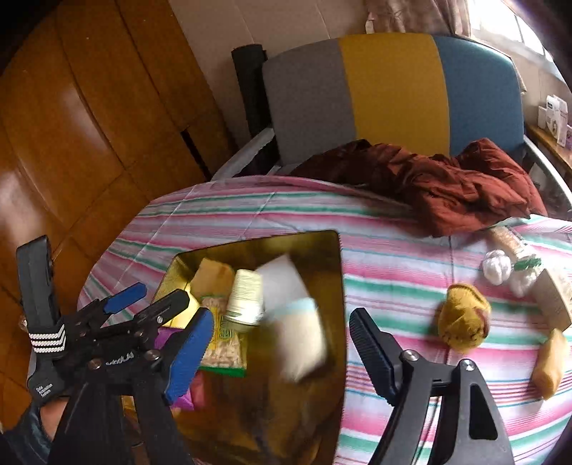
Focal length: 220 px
The spot at (445, 341) appears at a camera distance of seventeen centimetres.
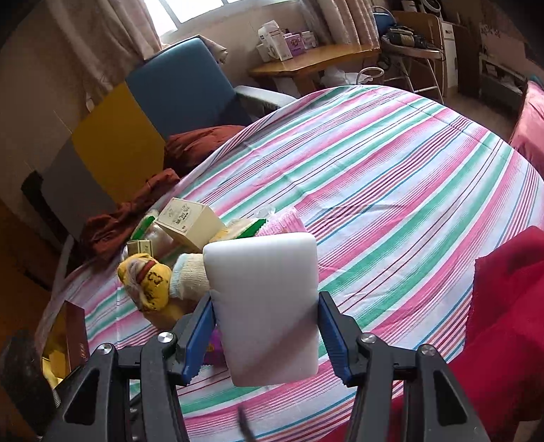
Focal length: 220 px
The spot at (339, 164) appears at a camera distance of thirty centimetres.
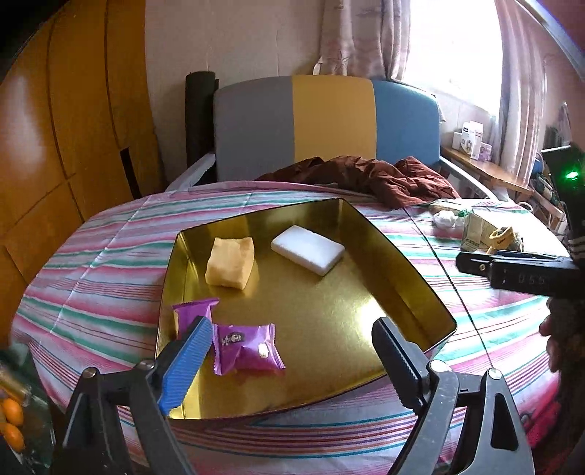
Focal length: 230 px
The spot at (369, 356) appears at a camera distance of twenty-one centimetres.
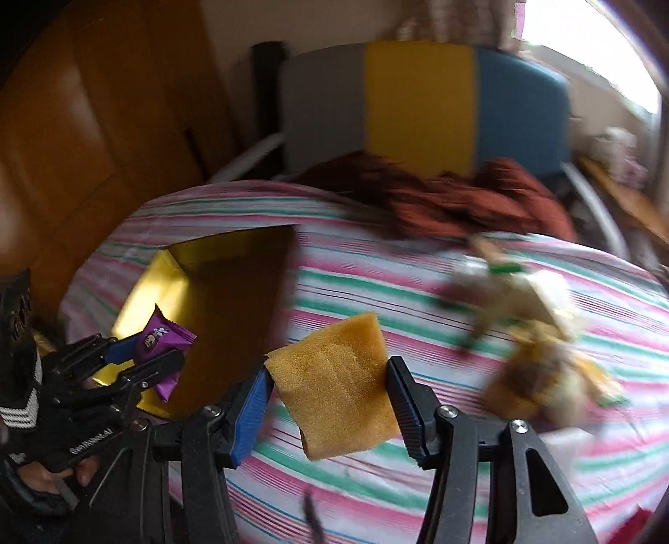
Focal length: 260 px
The spot at (177, 161) appears at a camera distance of ninety-seven centimetres.
